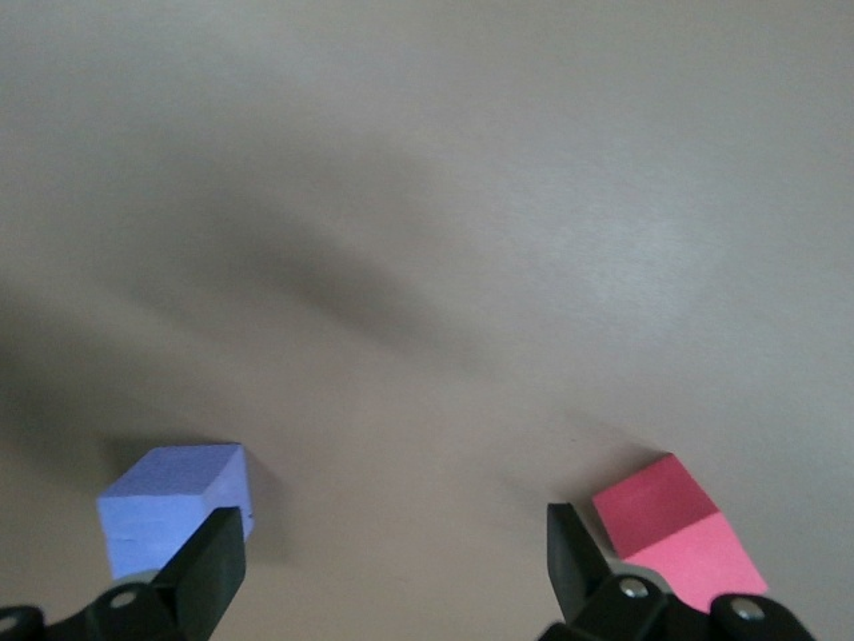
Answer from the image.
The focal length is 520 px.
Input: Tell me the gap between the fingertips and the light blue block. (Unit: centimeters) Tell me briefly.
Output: Roughly 18.1 cm.
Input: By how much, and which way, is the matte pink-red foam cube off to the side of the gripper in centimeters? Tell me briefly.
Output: Estimate: 14.1 cm right.
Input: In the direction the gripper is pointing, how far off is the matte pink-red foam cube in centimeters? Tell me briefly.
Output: 10.9 cm.
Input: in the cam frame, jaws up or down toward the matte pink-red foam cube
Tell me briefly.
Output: Down in the wrist-cam view.
